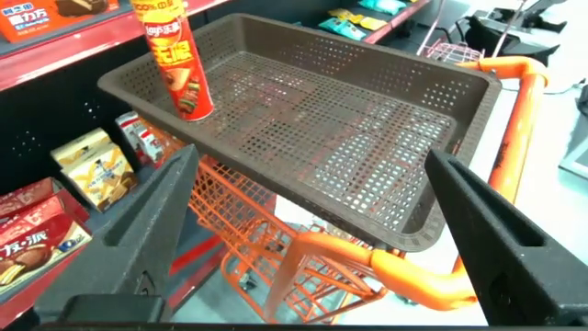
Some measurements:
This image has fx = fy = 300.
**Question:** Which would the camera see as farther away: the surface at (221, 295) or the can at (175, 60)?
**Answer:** surface at (221, 295)

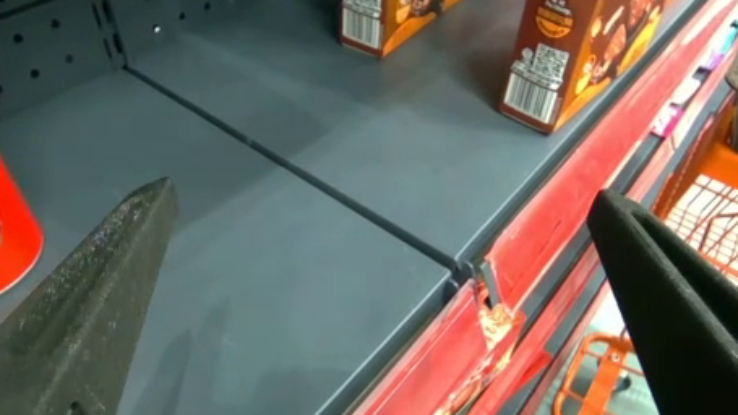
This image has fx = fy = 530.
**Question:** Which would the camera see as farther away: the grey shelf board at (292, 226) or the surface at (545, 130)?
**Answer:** surface at (545, 130)

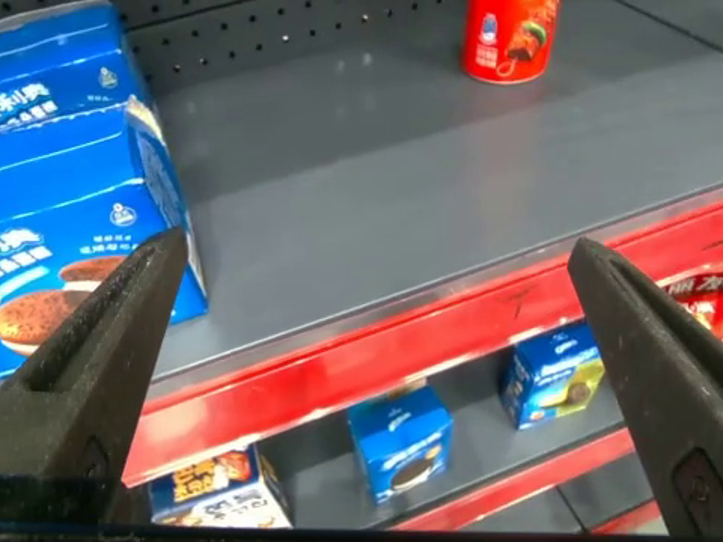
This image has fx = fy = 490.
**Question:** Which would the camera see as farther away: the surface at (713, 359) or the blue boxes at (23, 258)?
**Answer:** blue boxes at (23, 258)

